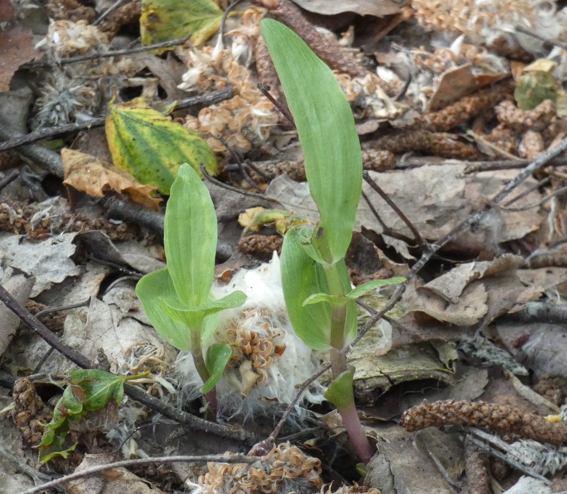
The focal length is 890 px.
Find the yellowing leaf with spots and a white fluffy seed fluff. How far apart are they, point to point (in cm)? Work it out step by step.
Yellowing leaf with spots: at (153, 145), depth ≈ 34.8 cm
White fluffy seed fluff: at (258, 349), depth ≈ 27.9 cm
Difference across the image ≈ 8.4 cm
Depth difference = 34.8 - 27.9 = 6.9 cm
Distance = sqrt(difference across the image^2 + depth difference^2) = sqrt(8.4^2 + 6.9^2) = 10.9 cm
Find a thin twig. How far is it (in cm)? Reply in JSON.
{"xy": [105, 56], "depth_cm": 36.9}
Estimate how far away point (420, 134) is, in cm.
38.6
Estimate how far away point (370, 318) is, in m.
0.304
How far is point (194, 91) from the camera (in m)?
0.384
